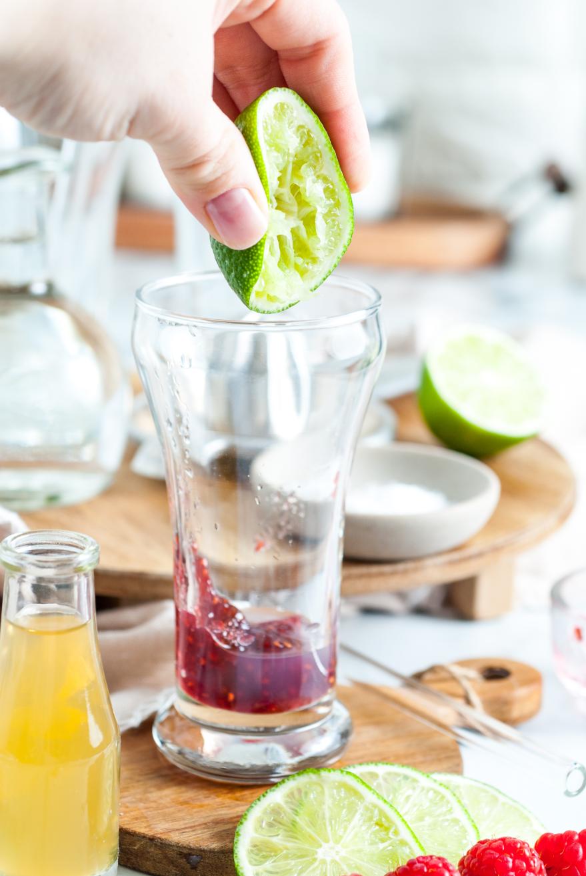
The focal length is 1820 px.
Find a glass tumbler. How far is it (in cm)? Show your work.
Location: (256, 513)
Edge pixels: (221, 275), (253, 780)
Size in pixels = sqrt((253 - 221)**2 + (780 - 275)**2) = 506 px
True size ~ 14.6 cm
Depth = focal length * true size / size in pixels = 1820 * 14.6 / 506 = 52.5 cm
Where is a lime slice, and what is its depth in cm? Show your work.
Location: (290, 206)
Edge pixels: (285, 309), (295, 94)
Size in pixels = sqrt((295 - 285)**2 + (309 - 94)**2) = 215 px
True size ~ 6.0 cm
Depth = focal length * true size / size in pixels = 1820 * 6.0 / 215 = 50.8 cm
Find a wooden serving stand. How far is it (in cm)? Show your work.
Location: (463, 566)
Edge pixels: (33, 527), (568, 513)
Size in pixels = sqrt((568 - 33)**2 + (527 - 513)**2) = 535 px
True size ~ 19.4 cm
Depth = focal length * true size / size in pixels = 1820 * 19.4 / 535 = 66.0 cm
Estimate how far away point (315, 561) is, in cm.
52.6
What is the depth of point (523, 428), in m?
0.738
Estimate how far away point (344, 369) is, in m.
0.520
